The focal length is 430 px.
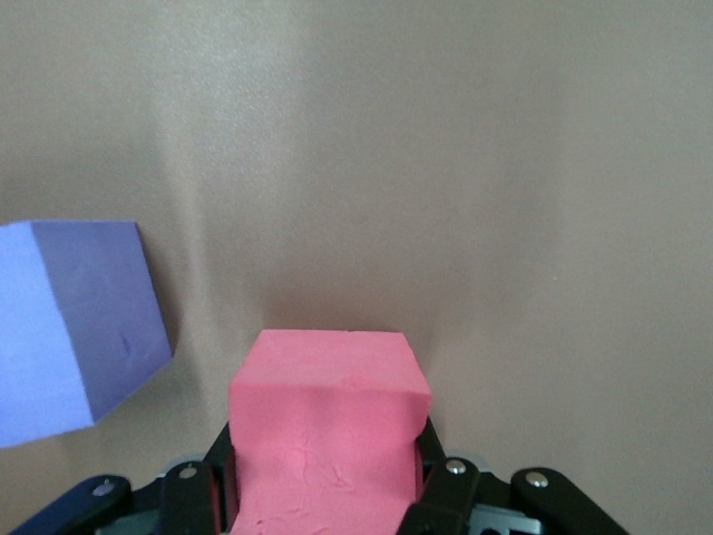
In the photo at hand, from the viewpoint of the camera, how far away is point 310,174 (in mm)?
175

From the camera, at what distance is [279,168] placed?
6.85 inches

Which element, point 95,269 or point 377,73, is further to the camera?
point 377,73

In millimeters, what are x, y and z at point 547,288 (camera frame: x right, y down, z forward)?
(82, 8, 187)

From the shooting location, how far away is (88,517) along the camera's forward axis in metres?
0.095

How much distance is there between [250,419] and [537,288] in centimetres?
13.1

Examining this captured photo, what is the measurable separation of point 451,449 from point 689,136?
0.558 feet

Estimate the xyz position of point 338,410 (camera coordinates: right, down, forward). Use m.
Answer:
(-0.006, 0.040, 0.122)

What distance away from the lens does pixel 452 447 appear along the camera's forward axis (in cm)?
19.4

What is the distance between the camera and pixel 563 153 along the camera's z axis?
0.591 ft

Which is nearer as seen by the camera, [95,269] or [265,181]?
[95,269]

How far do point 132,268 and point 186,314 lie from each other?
0.030 meters

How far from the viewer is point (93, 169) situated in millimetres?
170

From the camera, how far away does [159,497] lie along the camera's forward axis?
0.352ft

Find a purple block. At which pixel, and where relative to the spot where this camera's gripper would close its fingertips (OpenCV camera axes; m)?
(72, 324), offset (-0.070, -0.044, -0.043)

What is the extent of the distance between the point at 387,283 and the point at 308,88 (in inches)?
3.35

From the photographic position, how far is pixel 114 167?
0.558 feet

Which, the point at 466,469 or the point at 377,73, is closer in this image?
the point at 466,469
